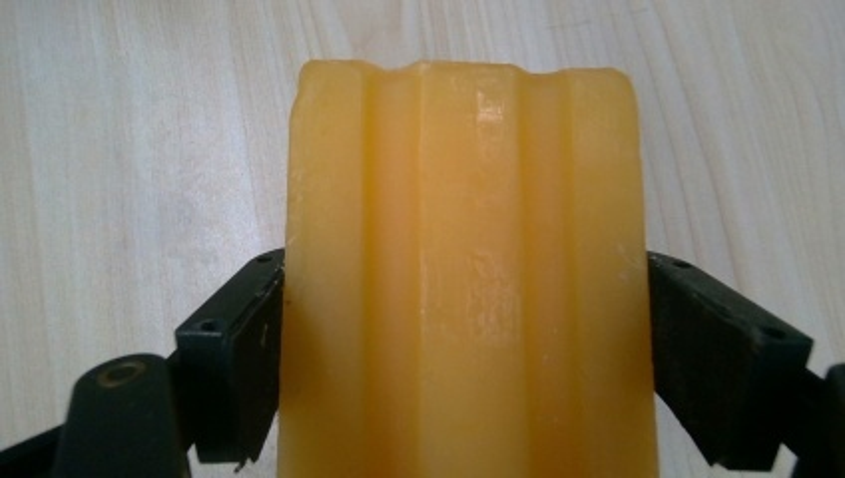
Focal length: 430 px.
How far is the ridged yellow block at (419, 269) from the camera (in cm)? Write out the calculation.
Real size ≈ 6.3 cm
Endpoints: (287, 269), (644, 269)
Size in the image = 644 - 287 = 357 px
Depth = focal length · real size / size in the image = 430 · 6.3 / 357 = 7.6 cm
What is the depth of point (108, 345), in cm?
16.2
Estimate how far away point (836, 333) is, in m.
0.17
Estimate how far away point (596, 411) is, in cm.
7.3
